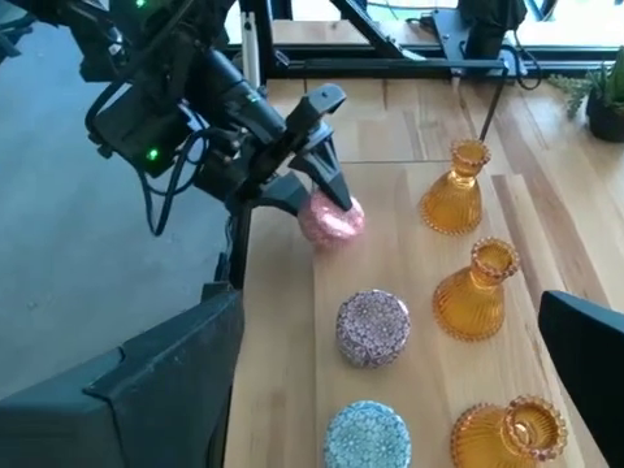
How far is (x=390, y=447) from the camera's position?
288 mm

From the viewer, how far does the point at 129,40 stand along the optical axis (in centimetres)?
37.7

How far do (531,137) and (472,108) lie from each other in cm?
10.1

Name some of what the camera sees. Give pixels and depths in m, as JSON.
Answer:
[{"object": "mauve holder", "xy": [372, 324], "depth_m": 0.349}]

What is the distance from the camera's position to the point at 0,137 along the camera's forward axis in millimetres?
1936

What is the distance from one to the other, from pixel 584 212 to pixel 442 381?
322 mm

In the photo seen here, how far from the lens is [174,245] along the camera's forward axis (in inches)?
60.59

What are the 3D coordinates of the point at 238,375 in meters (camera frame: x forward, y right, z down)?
(0.415, -0.069, 0.136)

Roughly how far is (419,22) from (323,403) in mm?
724

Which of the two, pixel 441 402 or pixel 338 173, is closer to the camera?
pixel 441 402

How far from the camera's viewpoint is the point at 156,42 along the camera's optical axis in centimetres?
35.5

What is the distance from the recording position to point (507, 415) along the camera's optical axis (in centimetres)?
25.3

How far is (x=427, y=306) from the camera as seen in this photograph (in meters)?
0.400

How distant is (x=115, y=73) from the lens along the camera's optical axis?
70.2 centimetres

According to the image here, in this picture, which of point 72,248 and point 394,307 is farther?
point 72,248

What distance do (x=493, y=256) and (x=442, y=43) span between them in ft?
1.692

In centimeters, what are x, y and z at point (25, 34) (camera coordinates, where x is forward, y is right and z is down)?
(251.8, -158.0, -111.0)

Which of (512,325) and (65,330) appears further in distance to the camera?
(65,330)
